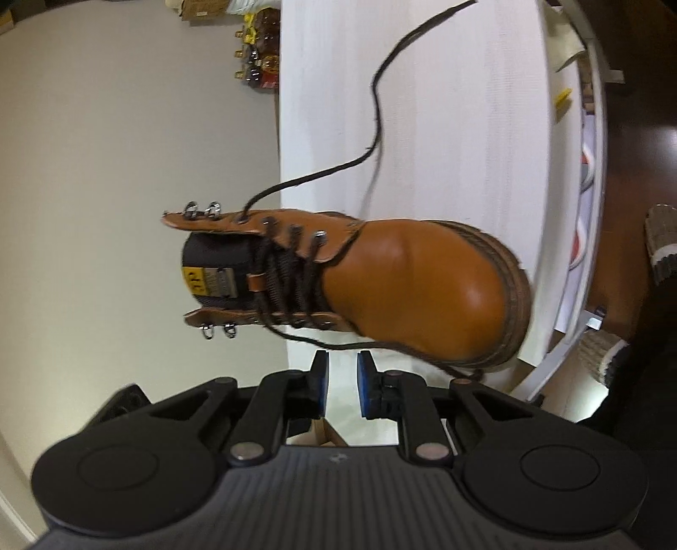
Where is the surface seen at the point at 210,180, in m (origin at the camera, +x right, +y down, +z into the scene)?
(-0.736, -0.597, 1.539)

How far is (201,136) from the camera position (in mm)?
1456

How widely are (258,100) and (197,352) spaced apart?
5.030 feet

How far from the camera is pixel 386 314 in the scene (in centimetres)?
19.4

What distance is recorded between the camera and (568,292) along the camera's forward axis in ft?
1.474

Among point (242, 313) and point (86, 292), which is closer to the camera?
point (242, 313)

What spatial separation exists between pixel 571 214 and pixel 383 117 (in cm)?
29.7

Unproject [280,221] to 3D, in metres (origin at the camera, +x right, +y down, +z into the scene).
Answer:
(-0.043, -0.045, 0.203)

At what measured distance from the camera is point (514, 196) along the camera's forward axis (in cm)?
15.9

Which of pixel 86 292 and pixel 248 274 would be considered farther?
pixel 86 292

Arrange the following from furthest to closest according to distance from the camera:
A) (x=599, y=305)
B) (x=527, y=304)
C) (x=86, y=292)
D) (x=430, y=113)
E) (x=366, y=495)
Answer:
(x=86, y=292), (x=599, y=305), (x=430, y=113), (x=527, y=304), (x=366, y=495)

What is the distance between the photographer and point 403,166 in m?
0.232

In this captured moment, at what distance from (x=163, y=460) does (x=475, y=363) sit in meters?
0.160

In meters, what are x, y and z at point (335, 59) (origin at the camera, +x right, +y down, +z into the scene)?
(-0.009, -0.234, 0.257)

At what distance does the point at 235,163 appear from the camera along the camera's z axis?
1.591 meters

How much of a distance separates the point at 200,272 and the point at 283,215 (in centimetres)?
7.6

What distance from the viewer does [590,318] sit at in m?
0.550

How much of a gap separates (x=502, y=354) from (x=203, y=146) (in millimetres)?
1782

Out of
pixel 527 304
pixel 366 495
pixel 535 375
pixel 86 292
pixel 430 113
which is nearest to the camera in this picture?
pixel 366 495

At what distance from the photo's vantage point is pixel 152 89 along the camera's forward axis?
1233mm

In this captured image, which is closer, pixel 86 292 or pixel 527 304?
pixel 527 304

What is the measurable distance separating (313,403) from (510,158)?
16.5cm

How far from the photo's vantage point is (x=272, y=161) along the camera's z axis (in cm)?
169.7
